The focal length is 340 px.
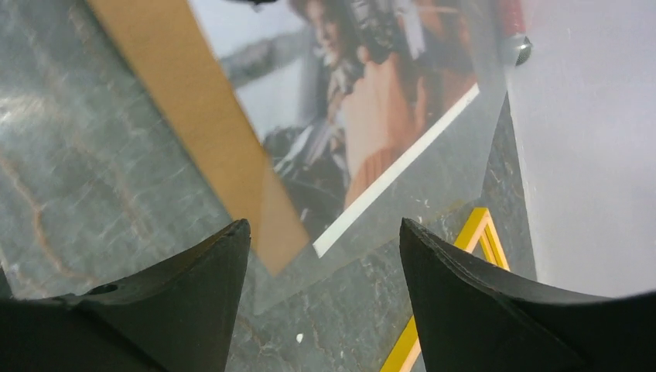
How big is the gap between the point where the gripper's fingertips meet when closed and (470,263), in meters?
0.071

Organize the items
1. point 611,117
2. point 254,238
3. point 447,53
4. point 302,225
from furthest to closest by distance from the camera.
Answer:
point 611,117, point 447,53, point 302,225, point 254,238

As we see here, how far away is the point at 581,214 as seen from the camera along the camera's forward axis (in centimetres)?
59.7

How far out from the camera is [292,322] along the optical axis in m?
0.274

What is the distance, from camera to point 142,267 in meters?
0.204

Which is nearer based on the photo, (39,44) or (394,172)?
(39,44)

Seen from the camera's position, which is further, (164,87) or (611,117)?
(611,117)

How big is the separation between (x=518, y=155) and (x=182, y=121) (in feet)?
2.031

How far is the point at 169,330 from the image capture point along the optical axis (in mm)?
74

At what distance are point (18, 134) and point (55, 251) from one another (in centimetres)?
6.3

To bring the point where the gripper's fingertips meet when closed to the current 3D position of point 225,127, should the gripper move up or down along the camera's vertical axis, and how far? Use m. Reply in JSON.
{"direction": "up", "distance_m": 0.059}

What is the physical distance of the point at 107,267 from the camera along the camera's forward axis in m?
0.193

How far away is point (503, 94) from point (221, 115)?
54.9cm

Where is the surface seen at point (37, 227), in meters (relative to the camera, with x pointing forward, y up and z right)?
(0.173, -0.021, -0.151)

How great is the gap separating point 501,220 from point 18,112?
605 mm

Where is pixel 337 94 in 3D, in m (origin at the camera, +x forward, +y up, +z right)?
(0.305, 0.085, 0.010)

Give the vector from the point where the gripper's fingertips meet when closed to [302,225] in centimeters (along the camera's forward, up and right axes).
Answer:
(13.0, -1.5, -1.9)

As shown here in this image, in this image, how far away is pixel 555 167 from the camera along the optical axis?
0.607m

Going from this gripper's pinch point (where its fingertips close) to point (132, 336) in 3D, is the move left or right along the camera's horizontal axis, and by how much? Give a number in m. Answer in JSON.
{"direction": "left", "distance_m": 0.034}

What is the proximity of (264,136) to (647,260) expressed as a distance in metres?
0.670

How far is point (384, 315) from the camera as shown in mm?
350

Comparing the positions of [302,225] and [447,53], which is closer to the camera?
[302,225]

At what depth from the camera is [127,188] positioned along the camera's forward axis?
201mm

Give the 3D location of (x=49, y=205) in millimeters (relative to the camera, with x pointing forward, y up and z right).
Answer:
(177, -10, -148)

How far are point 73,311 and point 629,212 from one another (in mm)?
735

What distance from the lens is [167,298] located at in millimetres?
74

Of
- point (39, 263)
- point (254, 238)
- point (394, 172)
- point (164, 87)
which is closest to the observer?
point (39, 263)
